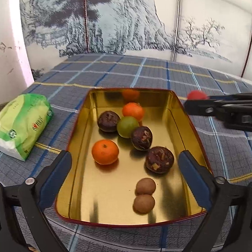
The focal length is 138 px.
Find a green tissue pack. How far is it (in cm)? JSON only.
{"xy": [21, 124], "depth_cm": 18.9}
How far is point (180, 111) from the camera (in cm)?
23.3
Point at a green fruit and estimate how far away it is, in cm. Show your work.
Location: (128, 127)
Edge pixels: (120, 135), (133, 117)
Span in pixels = √((133 - 120)² + (135 - 117)²) = 22 px
True span ≈ 3.6 cm
Distance from the camera = focal length · true span / span in pixels = 138 · 3.6 / 22 = 22.6 cm
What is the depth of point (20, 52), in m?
0.726
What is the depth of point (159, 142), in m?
0.232
